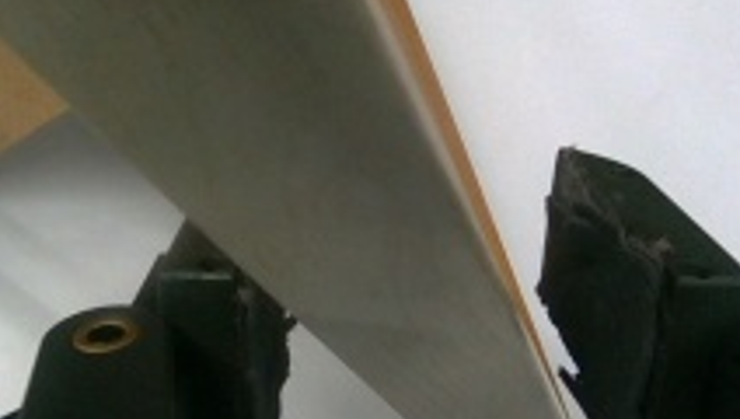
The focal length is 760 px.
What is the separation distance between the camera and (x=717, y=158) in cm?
26.5

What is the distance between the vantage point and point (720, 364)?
0.247ft

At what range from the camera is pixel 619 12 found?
0.31m

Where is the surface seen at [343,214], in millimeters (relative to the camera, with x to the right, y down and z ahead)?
(-2, 0, 65)

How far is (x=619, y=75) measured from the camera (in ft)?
0.94

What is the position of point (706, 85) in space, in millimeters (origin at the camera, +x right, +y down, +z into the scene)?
(126, -47, 287)

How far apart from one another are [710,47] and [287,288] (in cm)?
27.9

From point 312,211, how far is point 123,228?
0.18 meters

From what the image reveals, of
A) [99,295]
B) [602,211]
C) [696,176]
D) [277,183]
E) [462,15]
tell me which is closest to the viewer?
[277,183]

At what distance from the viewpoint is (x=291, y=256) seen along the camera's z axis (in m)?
0.07

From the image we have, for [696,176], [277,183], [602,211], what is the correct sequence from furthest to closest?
[696,176], [602,211], [277,183]

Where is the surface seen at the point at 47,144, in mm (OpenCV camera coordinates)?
(-107, -21, 248)

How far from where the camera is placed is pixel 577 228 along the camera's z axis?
0.09m

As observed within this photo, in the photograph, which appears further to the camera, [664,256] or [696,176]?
[696,176]

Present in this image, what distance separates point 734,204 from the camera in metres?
0.25

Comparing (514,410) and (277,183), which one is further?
(514,410)

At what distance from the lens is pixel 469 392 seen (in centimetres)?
9.6

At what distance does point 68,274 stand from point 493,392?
0.16 meters

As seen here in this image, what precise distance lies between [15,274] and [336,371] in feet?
0.32

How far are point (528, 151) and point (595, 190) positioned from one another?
0.17 metres

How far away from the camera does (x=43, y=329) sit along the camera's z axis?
20.8 centimetres

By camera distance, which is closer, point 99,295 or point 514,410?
point 514,410

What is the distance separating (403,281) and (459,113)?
20.2cm
